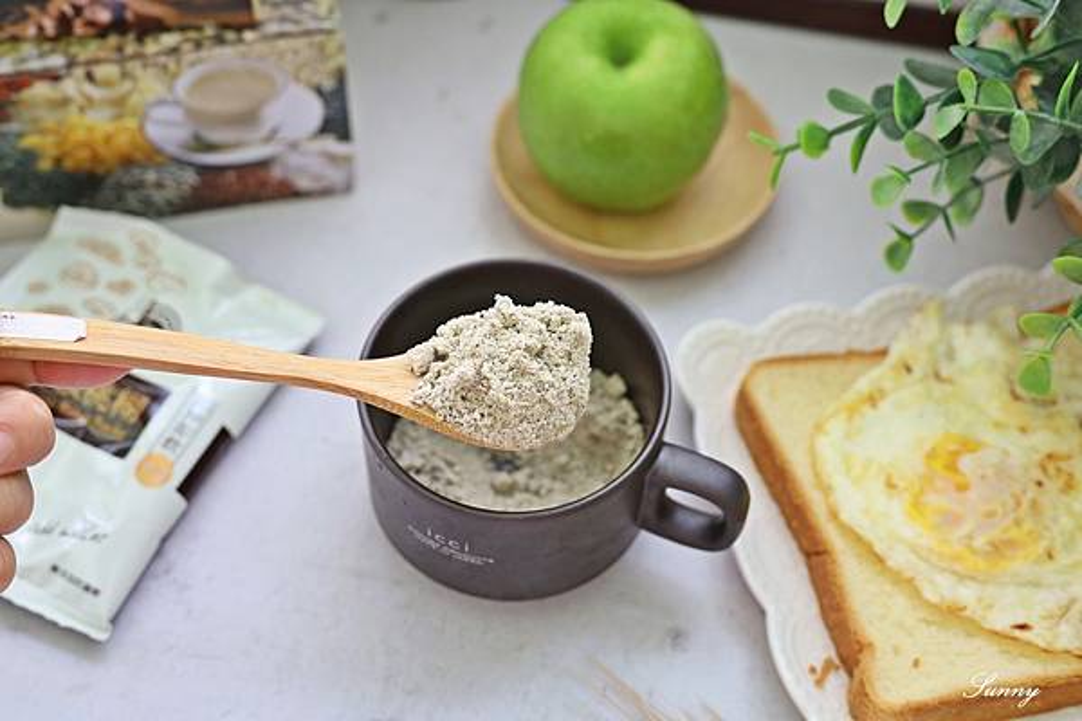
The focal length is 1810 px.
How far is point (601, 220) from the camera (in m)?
0.64
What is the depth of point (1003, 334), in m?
0.58
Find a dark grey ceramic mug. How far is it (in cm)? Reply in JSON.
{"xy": [568, 525], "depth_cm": 50.7}
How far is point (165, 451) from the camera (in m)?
0.56
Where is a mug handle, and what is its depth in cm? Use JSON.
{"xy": [698, 485], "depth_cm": 51.3}
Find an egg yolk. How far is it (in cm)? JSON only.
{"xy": [972, 507], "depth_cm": 53.9}
